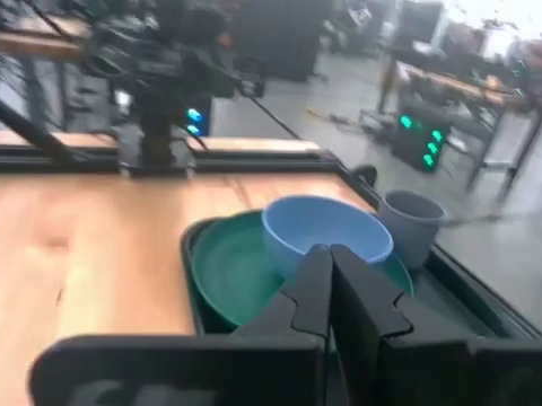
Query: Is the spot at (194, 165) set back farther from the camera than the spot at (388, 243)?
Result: yep
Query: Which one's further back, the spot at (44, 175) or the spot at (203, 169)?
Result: the spot at (203, 169)
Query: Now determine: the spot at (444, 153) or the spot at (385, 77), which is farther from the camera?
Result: the spot at (385, 77)
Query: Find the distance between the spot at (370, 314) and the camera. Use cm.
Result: 6.4 centimetres
